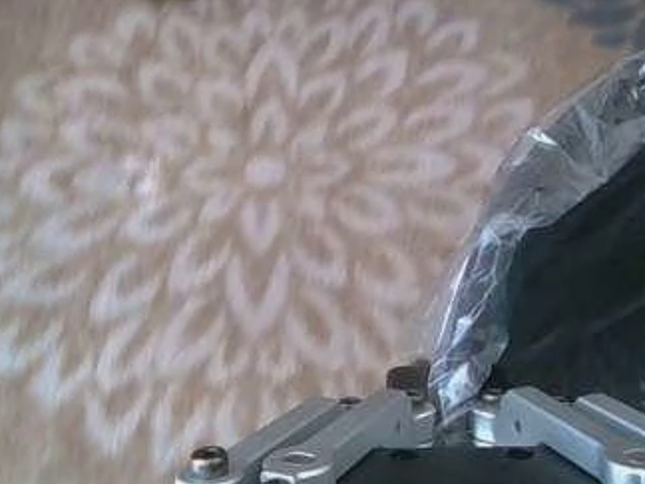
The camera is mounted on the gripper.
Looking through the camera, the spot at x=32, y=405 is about 517 millimeters away.
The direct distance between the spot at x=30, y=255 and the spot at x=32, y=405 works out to 110 millimeters.
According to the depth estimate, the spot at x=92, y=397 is 517 millimeters from the camera.
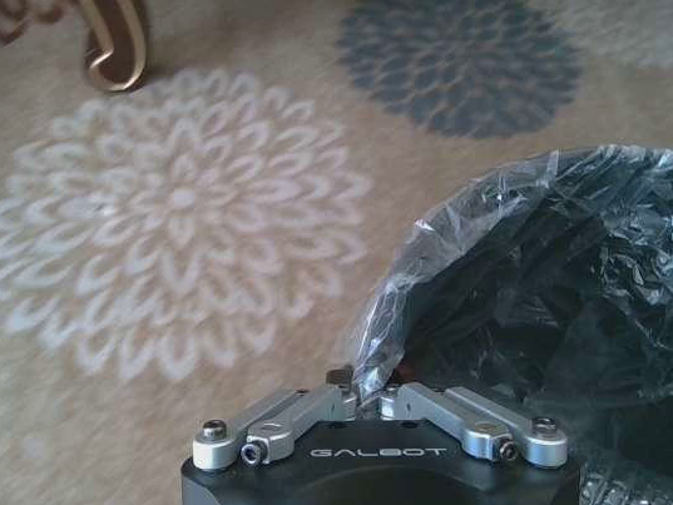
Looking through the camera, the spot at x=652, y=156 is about 198 millimeters away.
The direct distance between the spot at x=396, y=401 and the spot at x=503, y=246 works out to 84 millimeters.
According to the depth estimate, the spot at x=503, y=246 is 206 millimeters from the camera.
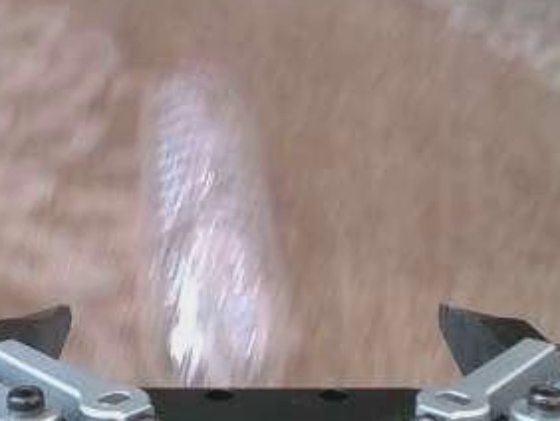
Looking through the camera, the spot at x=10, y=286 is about 335 millimeters away.
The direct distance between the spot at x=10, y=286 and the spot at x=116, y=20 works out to 251 millimeters.
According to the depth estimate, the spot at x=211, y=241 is 328 millimeters from the camera.
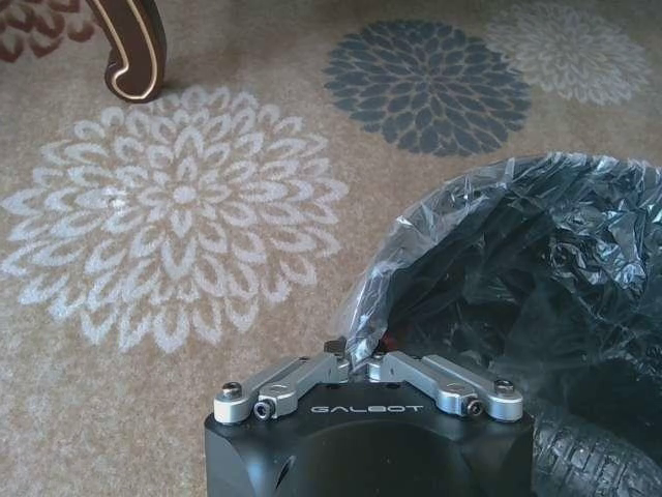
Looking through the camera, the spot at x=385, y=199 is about 594 millimeters away.
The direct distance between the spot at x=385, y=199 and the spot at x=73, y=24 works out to 645 millimeters.
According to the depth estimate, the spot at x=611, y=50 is 836 millimeters from the camera.
